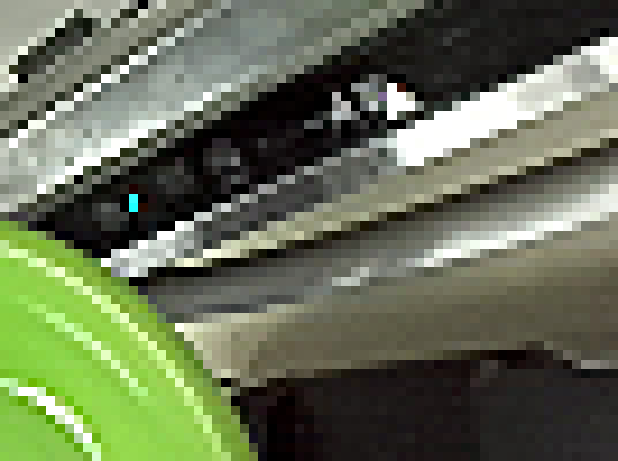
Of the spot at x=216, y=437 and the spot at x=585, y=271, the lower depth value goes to the spot at x=216, y=437.
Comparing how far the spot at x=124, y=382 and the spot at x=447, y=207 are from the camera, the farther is the spot at x=447, y=207.
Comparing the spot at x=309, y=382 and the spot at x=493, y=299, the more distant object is the spot at x=493, y=299.
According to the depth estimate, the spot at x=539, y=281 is 915mm from the camera.
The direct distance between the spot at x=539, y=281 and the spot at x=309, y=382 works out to 266mm.
